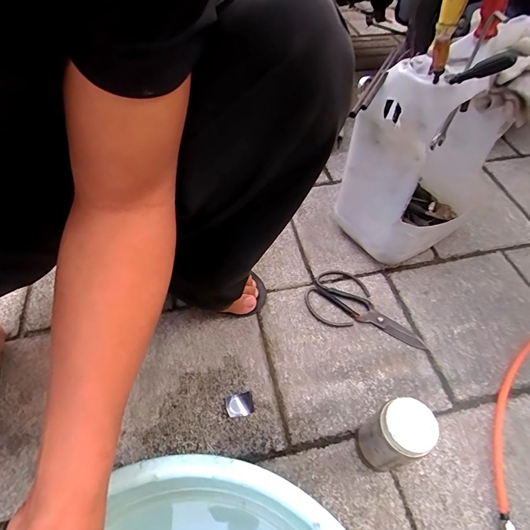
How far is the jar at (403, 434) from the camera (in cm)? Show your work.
Edges: (367, 464), (429, 409)
Real size ≈ 9.9 cm
Apparent size = √((429 − 367)² + (464 − 409)²) = 83 px
Focal length ≈ 330 px
Distance = focal length × real size ÷ apparent size = 330 × 9.9 ÷ 83 = 39.4 cm
